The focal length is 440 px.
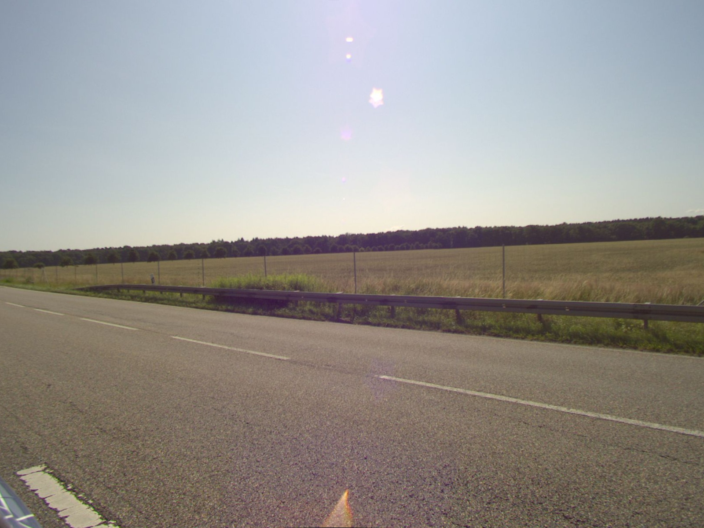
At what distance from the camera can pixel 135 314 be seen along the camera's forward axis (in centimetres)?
1585

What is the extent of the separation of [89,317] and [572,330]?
14.8 m

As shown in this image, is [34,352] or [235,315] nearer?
[34,352]

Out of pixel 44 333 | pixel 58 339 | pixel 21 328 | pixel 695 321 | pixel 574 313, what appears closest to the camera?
pixel 695 321

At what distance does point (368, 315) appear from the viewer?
1309 cm

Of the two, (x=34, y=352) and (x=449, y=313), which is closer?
(x=34, y=352)

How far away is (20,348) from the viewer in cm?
878

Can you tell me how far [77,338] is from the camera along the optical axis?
10.1 metres

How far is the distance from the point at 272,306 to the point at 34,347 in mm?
7817

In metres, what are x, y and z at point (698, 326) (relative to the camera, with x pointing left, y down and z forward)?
(-6.57, 1.15, 8.56)

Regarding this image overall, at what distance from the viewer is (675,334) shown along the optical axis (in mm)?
8462

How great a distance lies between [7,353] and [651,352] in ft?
39.1

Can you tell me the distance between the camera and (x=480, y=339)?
9.66 m

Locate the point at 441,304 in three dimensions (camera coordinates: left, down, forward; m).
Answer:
(-2.27, 0.99, 11.21)

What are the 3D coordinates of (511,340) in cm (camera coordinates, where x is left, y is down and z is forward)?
(-337, 158, 946)

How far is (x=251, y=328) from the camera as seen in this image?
38.5ft

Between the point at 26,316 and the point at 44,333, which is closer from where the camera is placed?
the point at 44,333

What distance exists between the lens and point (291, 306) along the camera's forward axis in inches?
602

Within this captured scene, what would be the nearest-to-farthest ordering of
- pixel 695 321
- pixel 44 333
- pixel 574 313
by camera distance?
pixel 695 321, pixel 574 313, pixel 44 333

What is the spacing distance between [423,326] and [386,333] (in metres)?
0.99

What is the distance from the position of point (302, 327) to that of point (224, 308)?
5563 millimetres

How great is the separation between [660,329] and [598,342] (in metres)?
1.30

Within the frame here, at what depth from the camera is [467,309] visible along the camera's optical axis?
1071cm
